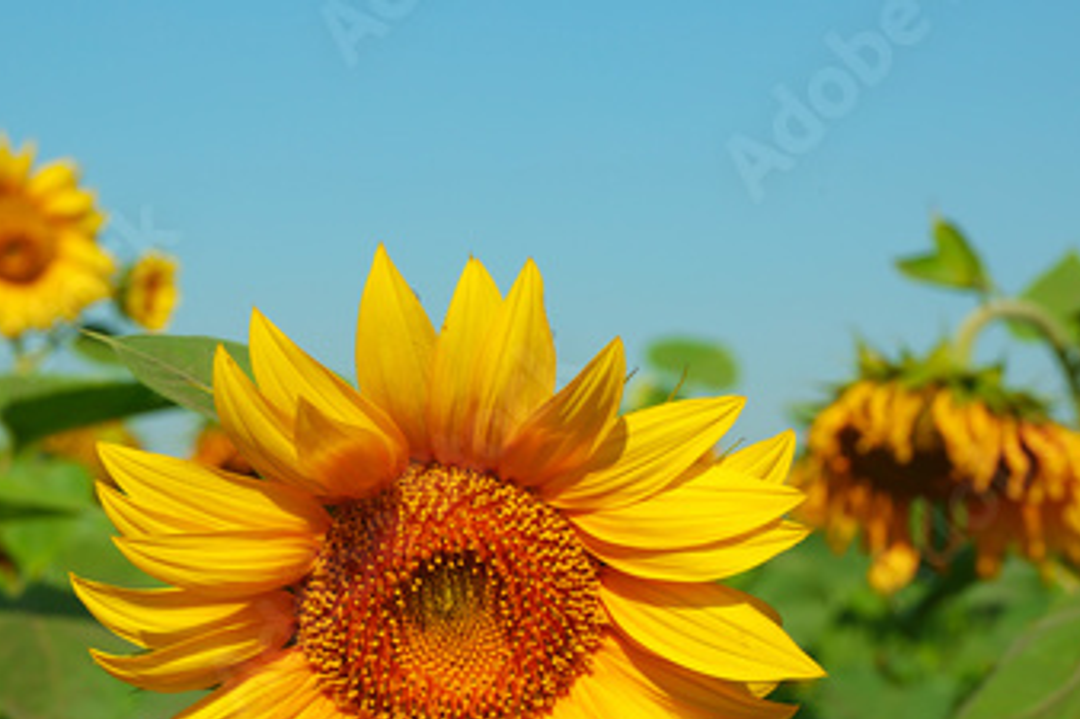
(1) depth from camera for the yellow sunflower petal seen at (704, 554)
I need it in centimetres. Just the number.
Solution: 64.1
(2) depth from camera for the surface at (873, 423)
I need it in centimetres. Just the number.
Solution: 122.8
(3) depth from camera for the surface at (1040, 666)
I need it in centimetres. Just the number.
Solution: 90.4
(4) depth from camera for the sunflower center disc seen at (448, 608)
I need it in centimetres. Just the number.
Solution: 70.7
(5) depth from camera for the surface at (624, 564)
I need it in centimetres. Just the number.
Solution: 65.8
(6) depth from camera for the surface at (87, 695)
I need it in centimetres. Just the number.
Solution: 86.6
